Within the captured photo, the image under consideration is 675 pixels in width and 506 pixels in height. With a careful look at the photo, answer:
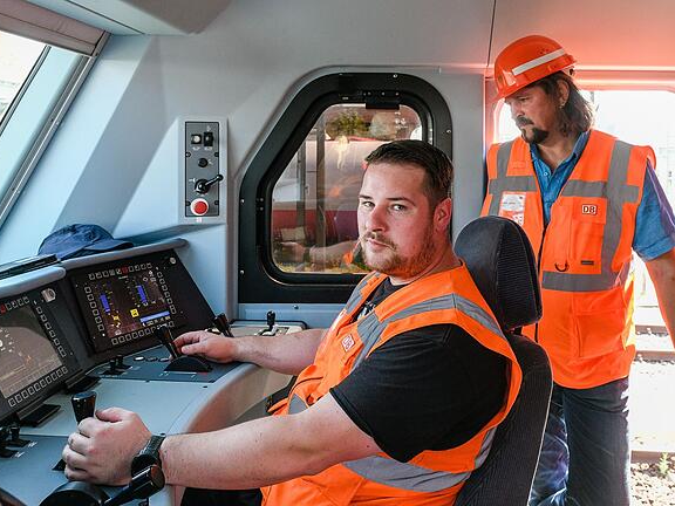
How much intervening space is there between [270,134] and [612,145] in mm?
1354

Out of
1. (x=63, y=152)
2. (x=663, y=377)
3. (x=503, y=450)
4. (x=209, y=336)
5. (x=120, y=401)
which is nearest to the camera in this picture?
(x=503, y=450)

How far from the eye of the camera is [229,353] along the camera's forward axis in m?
2.35

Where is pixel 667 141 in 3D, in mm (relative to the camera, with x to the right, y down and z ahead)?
(1360, -462, 3154)

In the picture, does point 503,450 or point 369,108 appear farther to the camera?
point 369,108

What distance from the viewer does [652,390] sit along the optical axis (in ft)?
13.1

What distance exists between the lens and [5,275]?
6.87 feet

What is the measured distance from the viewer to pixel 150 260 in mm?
2877

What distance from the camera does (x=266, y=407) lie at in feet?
9.82

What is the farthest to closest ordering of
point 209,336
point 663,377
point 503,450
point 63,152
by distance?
point 663,377 > point 63,152 > point 209,336 > point 503,450

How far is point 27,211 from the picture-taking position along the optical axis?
299cm

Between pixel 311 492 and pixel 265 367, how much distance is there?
2.81ft

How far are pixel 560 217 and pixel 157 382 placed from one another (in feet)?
4.37

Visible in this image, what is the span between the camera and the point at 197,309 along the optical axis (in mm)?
2966

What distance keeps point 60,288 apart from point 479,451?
1.45 m

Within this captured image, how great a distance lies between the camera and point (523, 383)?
1503 mm

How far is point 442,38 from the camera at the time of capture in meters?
2.97

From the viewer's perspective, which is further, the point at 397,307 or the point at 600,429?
the point at 600,429

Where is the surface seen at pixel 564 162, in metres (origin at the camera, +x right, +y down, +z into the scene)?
(0.73, -0.29, 2.44)

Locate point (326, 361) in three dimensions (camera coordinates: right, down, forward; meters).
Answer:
(-0.03, 0.25, 1.72)

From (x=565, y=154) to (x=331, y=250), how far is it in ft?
3.71

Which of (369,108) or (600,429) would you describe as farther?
(369,108)

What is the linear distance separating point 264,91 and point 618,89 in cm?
144
